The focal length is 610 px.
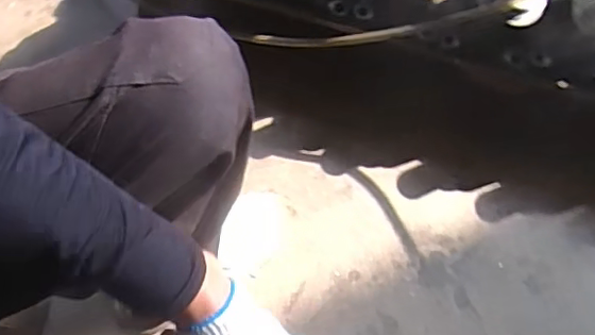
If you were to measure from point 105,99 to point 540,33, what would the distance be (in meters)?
0.586

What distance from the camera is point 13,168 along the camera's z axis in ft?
0.987

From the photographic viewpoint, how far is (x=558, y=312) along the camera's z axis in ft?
2.844

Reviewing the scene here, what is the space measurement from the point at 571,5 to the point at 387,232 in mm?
357

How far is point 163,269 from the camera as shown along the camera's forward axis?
372mm

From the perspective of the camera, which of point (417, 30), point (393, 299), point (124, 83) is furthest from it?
point (393, 299)

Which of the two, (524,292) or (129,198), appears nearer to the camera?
(129,198)

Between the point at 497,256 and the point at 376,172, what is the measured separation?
7.66 inches

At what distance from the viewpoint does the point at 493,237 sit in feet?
2.869

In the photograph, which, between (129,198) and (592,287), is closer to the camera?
(129,198)

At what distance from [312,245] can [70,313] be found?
330mm

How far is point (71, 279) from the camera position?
1.185 feet

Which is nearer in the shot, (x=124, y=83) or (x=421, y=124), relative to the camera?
(x=124, y=83)

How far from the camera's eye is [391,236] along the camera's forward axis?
86.1 centimetres

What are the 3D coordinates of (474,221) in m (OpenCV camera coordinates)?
(0.240, 0.074, 0.880)

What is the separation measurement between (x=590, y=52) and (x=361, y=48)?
265 mm

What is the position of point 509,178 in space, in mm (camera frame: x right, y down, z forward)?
(291, 14, 894)

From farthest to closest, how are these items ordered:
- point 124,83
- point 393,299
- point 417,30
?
point 393,299 → point 417,30 → point 124,83

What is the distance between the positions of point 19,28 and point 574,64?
2.527 ft

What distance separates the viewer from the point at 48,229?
31.7 centimetres

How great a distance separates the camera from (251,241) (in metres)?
0.824

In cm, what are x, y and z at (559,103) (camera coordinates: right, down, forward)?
(33.3, -8.3, 83.0)

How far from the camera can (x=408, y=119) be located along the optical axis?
879 mm
